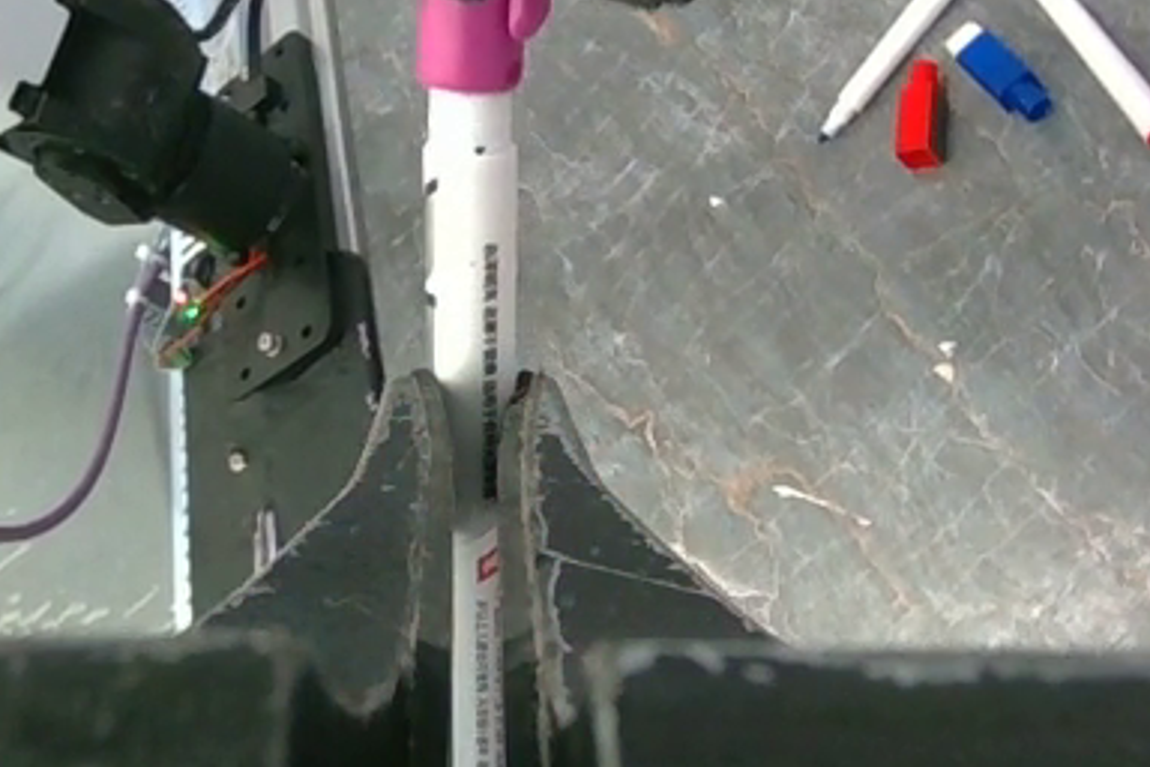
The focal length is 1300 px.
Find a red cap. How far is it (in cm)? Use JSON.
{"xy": [917, 115], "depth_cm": 40.1}
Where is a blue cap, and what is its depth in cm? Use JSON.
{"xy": [1004, 76], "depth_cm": 38.7}
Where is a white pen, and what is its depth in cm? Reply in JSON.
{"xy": [468, 253], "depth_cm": 13.5}
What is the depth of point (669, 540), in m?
0.413
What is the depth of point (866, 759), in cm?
3.3
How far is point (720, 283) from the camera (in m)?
0.441
